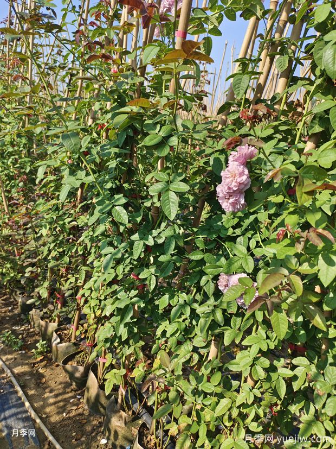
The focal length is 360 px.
Question: Teleop here, how wide is the green leaf near [279, 323] so I can set the jaws (cm)?
Answer: 3.5

Question: Which one is more in the foreground, the green leaf near [279, 323] or the bamboo stake near [241, 54]?
Answer: green leaf

Question: Can you tell how far the pink rose bloom cluster near [236, 179] is from the camera (cm)?
Answer: 81.2

Question: please estimate depth for the grow bag near [95, 393]
Answer in cm.
Answer: 135.5

